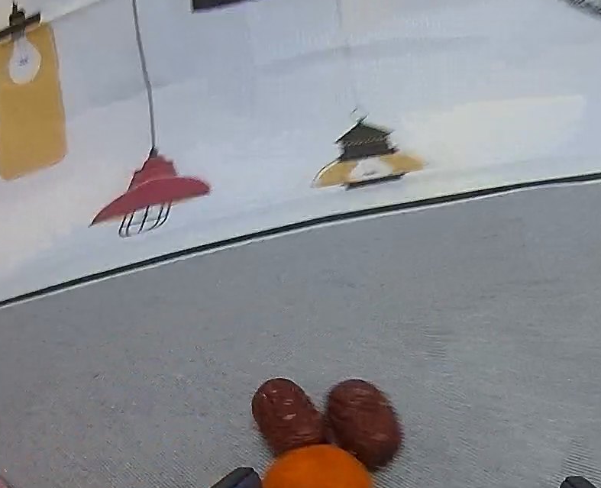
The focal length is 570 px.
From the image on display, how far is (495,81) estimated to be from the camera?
0.35 metres

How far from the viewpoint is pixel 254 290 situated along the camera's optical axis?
0.854ft

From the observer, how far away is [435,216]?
0.27m

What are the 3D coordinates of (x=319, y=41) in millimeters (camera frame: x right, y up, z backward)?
(8, 136, -367)

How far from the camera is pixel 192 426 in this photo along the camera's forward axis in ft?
0.67

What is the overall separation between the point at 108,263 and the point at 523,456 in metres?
0.24

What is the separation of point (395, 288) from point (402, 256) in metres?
0.02

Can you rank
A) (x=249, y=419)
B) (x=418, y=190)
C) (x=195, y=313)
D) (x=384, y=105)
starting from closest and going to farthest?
1. (x=249, y=419)
2. (x=195, y=313)
3. (x=418, y=190)
4. (x=384, y=105)

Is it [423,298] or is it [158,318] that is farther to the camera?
[158,318]

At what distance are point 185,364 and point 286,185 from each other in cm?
13.1

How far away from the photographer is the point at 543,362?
0.618ft

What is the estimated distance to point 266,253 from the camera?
282 millimetres

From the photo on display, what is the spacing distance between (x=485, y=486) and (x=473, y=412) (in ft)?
0.10

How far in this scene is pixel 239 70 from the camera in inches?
14.70

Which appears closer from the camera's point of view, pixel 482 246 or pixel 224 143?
pixel 482 246

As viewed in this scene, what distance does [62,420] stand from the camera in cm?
22.5

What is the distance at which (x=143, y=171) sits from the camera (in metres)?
0.37

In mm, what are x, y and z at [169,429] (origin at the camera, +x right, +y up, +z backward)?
(-52, -68, -207)

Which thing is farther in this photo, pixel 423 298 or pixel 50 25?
pixel 50 25

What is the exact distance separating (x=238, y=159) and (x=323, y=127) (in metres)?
0.06

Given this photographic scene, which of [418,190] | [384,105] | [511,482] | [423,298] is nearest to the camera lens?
[511,482]

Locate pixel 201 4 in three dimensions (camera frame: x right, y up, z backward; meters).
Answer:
(-0.073, 0.166, -0.367)

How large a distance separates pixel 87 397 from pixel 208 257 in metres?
0.10
